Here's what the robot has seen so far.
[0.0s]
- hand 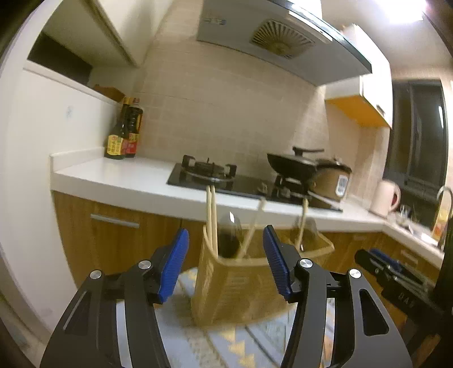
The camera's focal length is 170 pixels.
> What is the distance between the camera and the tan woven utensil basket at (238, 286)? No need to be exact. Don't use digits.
Seventeen centimetres
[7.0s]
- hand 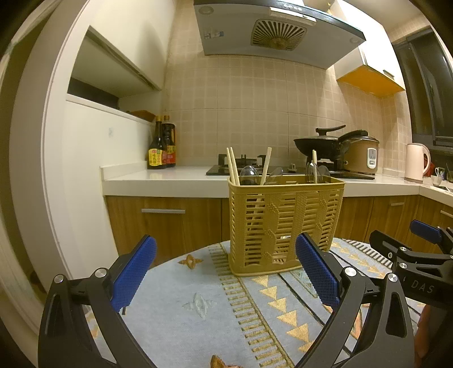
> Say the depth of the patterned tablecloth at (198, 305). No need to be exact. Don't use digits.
Nineteen centimetres
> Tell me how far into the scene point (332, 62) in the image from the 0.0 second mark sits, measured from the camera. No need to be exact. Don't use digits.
Sixty-three centimetres
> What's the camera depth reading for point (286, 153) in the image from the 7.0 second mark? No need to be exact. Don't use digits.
One hundred four centimetres
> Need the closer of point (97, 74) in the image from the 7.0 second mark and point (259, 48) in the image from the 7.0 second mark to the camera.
Point (97, 74) in the image from the 7.0 second mark
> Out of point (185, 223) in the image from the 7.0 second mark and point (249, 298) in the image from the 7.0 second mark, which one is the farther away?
Point (185, 223) in the image from the 7.0 second mark
